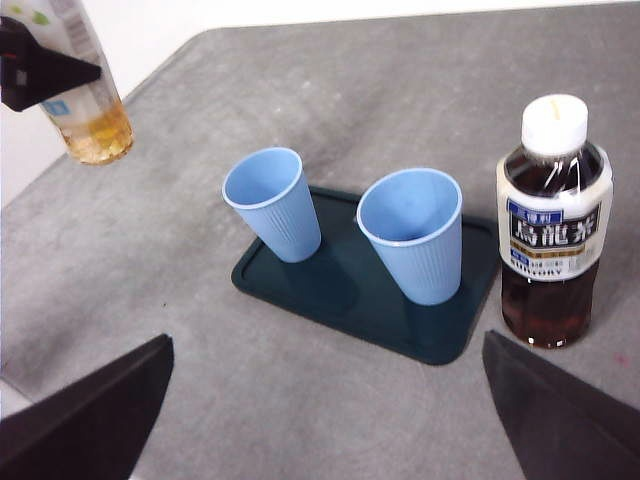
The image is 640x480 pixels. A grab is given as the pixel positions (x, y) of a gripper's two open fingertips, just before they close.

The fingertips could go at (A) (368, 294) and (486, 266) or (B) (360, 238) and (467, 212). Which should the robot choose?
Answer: B

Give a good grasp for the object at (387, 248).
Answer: [[360, 239], [467, 212]]

